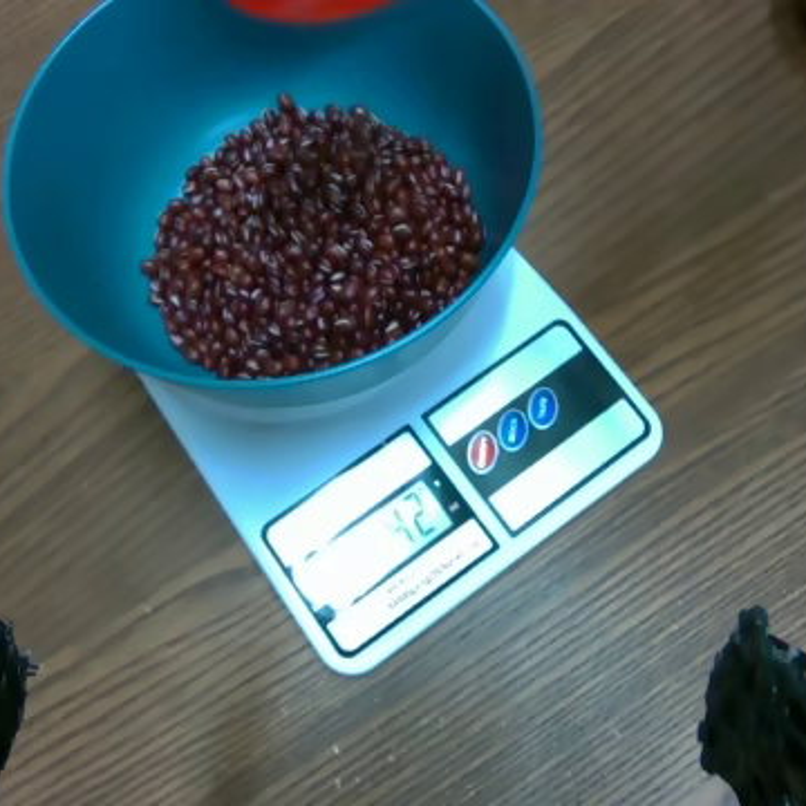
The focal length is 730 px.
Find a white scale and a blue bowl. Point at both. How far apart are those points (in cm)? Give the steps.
White scale: at (390, 491), depth ≈ 26.7 cm
Blue bowl: at (166, 70), depth ≈ 27.2 cm
Gap in the image plane ≈ 17.8 cm
Depth gap = 27.2 - 26.7 = 0.5 cm
Straight-line distance = √(gap in the image plane² + depth gap²) = √(17.8² + 0.5²) = 17.8 cm
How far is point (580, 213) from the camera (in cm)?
32.1
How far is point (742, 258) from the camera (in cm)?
30.8
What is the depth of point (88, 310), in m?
0.23
